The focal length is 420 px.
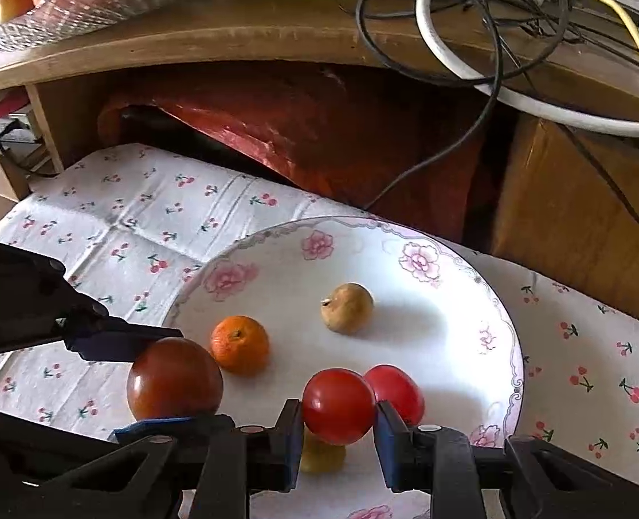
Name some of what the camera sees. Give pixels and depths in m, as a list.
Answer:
- brown fruit (348,308): 0.221 m
- bright red tomato (339,405): 0.134 m

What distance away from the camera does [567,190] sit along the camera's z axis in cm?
20.8

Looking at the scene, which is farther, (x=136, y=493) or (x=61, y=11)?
(x=61, y=11)

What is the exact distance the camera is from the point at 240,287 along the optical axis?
0.801 feet

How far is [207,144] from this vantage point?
36.2cm

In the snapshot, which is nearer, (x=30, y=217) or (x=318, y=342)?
(x=318, y=342)

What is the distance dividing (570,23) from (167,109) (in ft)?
1.152

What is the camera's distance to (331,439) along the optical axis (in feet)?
0.437

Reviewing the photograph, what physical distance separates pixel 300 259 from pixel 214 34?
0.144 m

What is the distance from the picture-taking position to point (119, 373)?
22.3 centimetres

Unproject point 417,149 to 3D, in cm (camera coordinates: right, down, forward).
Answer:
(8.6, -10.0, 36.5)

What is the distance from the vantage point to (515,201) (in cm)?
23.4

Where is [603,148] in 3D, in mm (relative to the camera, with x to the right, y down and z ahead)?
(144, -62, 178)

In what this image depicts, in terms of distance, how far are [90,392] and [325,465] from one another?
0.145m

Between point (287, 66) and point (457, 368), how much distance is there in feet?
0.936

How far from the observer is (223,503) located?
62 millimetres

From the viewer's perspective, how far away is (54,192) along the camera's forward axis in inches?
13.25

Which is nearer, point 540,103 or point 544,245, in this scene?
point 540,103
